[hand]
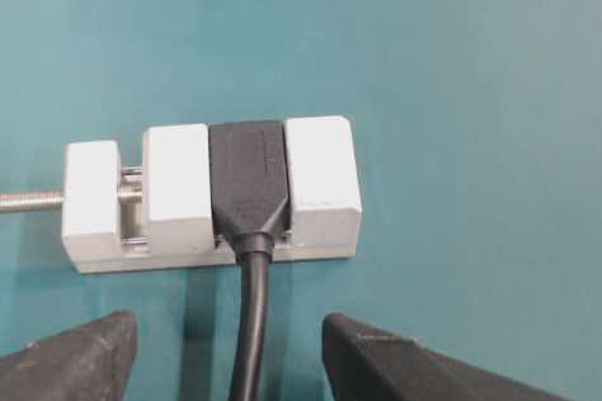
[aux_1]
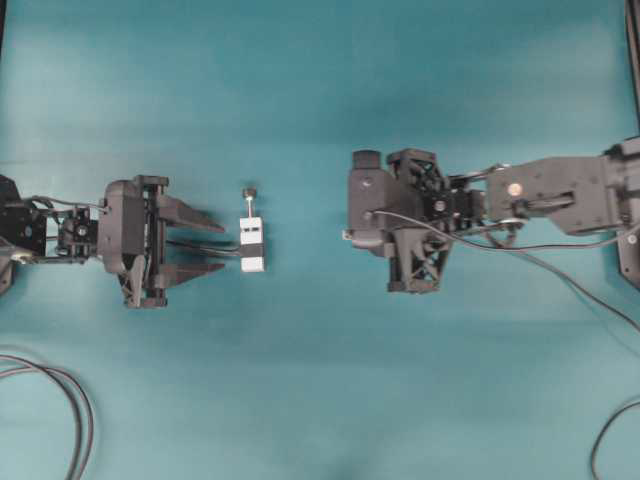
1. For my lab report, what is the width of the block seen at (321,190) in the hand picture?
0.014 meters
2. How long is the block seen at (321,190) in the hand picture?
0.031 meters
